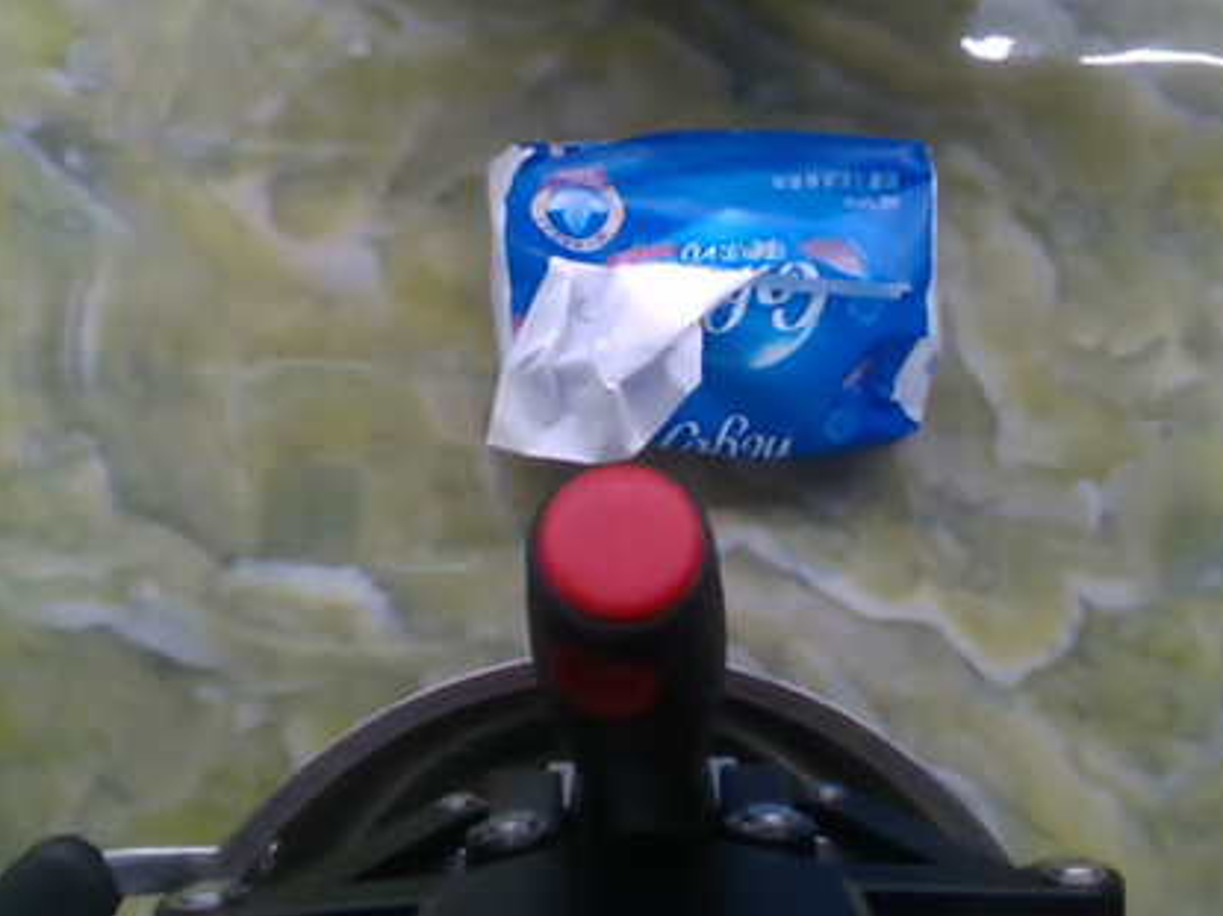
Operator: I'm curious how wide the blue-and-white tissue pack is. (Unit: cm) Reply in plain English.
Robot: About 14.1 centimetres across.
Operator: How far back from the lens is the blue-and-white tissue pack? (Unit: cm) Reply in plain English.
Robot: Looks like 42.6 centimetres.
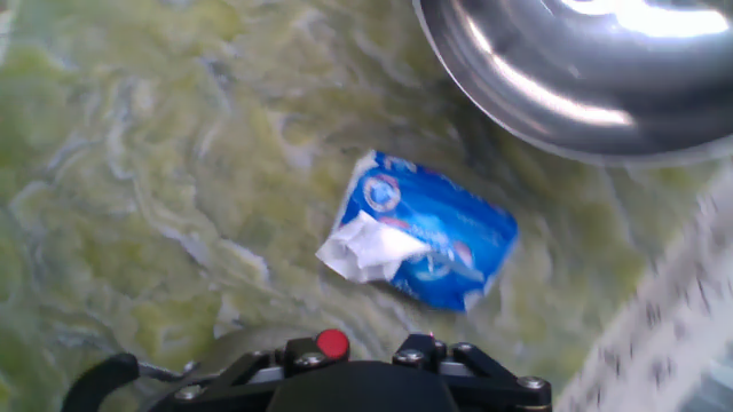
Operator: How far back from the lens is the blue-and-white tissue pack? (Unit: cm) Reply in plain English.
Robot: Looks like 42.8 centimetres.
